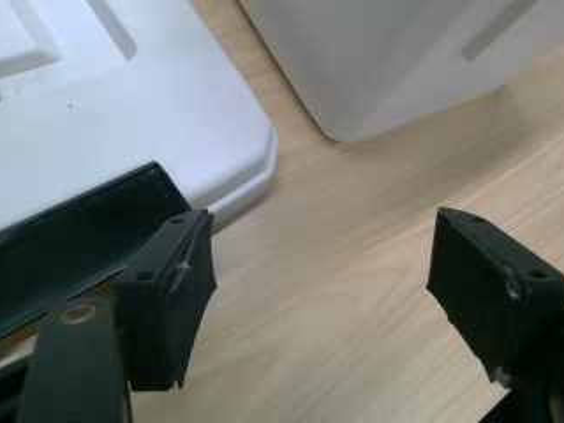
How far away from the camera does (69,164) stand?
0.125 m

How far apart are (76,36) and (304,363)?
0.156 metres

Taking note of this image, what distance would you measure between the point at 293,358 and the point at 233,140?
0.090 meters

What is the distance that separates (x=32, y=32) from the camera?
0.468 ft

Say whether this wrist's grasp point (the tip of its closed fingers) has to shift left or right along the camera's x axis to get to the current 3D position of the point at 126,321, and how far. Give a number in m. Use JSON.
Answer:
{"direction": "left", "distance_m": 0.039}

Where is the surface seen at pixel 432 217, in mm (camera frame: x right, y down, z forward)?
(79, 3, 198)

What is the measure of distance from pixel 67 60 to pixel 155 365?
0.407 ft

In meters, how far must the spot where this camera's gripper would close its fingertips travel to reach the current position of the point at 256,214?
0.062

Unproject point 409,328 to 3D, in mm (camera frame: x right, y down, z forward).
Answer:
(58, 53, 173)

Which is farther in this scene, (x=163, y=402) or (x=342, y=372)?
(x=342, y=372)

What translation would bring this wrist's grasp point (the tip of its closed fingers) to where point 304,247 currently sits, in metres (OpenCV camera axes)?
(-0.001, 0.009, 0.058)

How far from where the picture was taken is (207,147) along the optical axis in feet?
0.474

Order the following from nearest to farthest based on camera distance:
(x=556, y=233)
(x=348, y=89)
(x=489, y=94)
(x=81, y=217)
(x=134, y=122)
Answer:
(x=81, y=217) → (x=134, y=122) → (x=348, y=89) → (x=556, y=233) → (x=489, y=94)

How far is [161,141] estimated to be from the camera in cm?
13.9

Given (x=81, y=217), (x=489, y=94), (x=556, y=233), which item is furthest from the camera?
(x=489, y=94)

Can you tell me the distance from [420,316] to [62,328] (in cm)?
15.4

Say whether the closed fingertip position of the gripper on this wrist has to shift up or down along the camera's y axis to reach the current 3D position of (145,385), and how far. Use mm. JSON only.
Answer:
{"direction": "down", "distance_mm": 25}

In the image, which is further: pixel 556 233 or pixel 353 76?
pixel 556 233

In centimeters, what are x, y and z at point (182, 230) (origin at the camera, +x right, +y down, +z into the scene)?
(-2.3, 0.4, 8.9)

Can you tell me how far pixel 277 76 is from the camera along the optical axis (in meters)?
0.199

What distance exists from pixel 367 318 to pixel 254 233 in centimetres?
6.2

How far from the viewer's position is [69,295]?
0.110 meters

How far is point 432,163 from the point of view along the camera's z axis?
0.212m

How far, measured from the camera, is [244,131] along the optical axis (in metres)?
0.152

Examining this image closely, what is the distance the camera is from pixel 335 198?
0.186m

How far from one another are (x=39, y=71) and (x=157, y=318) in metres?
0.118

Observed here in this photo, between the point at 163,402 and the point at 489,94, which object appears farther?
the point at 489,94
